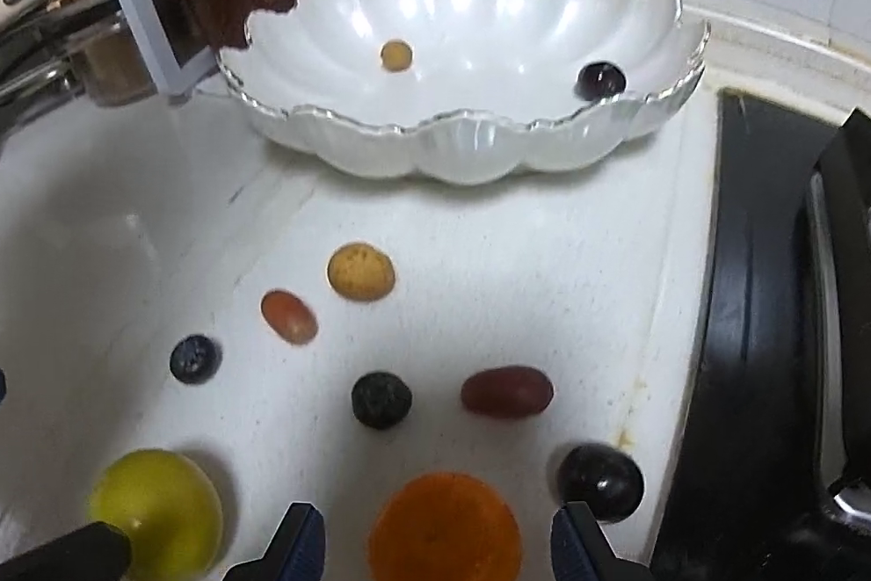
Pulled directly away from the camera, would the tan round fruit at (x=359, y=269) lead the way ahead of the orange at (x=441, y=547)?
yes
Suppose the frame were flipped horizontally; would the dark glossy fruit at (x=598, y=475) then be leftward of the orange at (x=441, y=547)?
yes
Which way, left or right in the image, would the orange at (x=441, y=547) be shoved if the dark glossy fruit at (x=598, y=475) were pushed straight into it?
left
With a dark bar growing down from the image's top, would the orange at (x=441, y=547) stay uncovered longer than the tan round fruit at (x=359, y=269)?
yes
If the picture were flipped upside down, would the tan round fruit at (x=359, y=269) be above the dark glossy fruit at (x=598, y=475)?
no
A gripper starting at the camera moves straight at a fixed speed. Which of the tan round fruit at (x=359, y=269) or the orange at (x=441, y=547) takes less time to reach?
the orange
